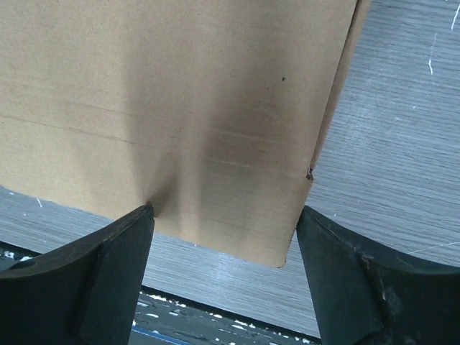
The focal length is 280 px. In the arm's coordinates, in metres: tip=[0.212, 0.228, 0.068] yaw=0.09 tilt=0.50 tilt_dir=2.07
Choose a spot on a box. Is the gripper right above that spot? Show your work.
Box: pixel (190, 108)
Where the gripper would land: (222, 209)
Gap right in the image ≈ -0.010 m
Gap up in the image ≈ 0.054 m
Image right, in the arm's axes = (cos(yaw), sin(yaw)) = (cos(0.09), sin(0.09)) = (0.996, 0.090)
Image up, in the arm's axes = (-sin(yaw), cos(yaw)) = (-0.090, 0.996)
Move = gap right × image right + gap up × image up = -0.010 × (0.996, 0.090) + 0.054 × (-0.090, 0.996) = (-0.015, 0.053) m
Goal = tip + move = (0.212, 0.228) + (-0.015, 0.053) = (0.197, 0.281) m
Length of the move = √((-0.015)² + 0.053²) = 0.055 m
Lined up (within 0.02 m)? 0.055 ≥ 0.02, so no
